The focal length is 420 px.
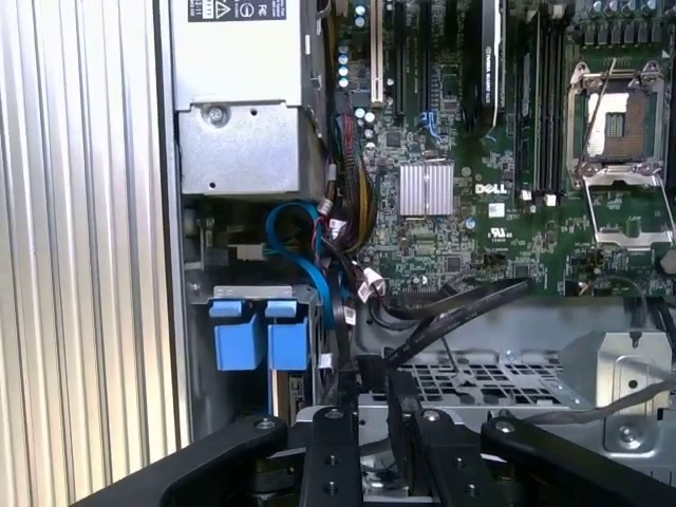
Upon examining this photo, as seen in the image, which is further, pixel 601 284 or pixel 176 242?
pixel 601 284

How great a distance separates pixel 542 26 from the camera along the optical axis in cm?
32.3

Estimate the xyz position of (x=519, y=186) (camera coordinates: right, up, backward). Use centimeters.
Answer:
(14.7, 5.8, -33.8)

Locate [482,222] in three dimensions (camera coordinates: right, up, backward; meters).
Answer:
(0.121, 0.030, -0.353)

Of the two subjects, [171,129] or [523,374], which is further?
[523,374]

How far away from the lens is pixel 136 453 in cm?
40.9

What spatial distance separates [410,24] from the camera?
0.335 metres

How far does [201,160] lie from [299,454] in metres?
0.161

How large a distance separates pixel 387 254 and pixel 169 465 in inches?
11.21

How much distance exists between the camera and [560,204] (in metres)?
0.331

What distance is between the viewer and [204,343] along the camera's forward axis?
257mm

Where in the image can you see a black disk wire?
(486,298)

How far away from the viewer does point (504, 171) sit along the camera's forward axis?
13.65 inches

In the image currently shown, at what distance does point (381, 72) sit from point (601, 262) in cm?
23.8

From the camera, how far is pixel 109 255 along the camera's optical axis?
0.392m

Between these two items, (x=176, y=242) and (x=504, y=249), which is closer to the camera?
(x=176, y=242)

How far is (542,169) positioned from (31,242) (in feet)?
1.521

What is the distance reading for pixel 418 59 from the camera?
13.38 inches
